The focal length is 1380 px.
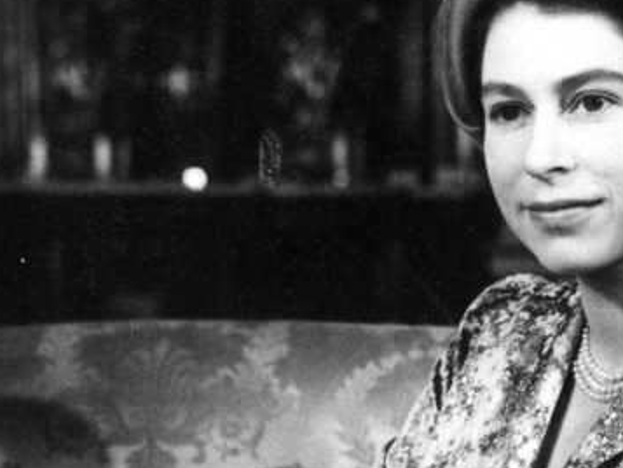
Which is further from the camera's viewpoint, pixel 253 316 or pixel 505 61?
pixel 253 316

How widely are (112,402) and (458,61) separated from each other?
3.04 ft

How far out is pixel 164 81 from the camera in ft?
14.6

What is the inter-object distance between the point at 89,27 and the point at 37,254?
29.6 inches

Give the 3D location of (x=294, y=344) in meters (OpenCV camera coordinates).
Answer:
(-0.03, 0.17, 2.08)

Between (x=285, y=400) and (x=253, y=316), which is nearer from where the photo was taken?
(x=285, y=400)

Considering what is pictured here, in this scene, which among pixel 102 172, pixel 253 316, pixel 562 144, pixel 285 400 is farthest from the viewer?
pixel 102 172

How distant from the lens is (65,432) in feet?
6.89

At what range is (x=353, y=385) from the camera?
2011 millimetres

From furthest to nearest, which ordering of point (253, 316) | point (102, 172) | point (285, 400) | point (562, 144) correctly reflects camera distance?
1. point (102, 172)
2. point (253, 316)
3. point (285, 400)
4. point (562, 144)

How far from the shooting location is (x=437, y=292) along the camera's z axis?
3.80 metres

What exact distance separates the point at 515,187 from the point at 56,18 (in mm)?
3540

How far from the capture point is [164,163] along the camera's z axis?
447 cm

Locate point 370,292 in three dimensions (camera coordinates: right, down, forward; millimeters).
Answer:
(161, 158, 3733)

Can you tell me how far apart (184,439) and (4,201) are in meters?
2.65

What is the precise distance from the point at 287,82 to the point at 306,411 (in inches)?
88.7

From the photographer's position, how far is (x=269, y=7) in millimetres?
4421

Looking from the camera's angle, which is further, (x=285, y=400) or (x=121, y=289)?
(x=121, y=289)

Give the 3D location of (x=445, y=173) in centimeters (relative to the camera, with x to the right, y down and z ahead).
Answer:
(39, -17, 397)

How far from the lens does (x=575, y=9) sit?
1.25m

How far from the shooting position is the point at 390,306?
11.7 feet

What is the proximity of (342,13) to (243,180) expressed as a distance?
0.60m

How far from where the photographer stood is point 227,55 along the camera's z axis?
4.40m
